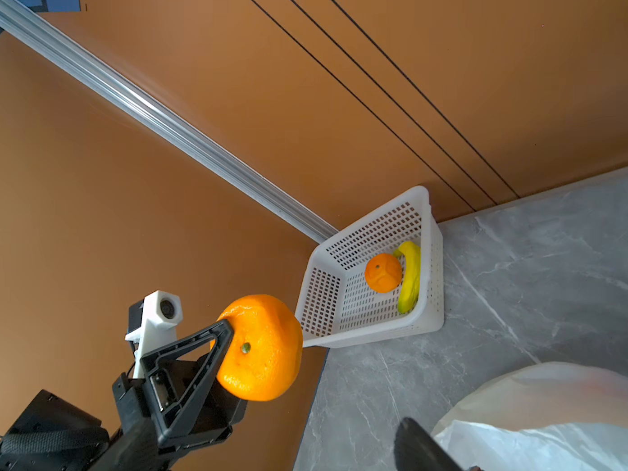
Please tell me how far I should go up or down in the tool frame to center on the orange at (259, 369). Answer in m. down 0.07 m
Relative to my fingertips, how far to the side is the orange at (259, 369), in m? left 0.01 m
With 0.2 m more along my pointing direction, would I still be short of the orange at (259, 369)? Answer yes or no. no
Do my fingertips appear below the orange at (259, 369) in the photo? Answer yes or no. yes
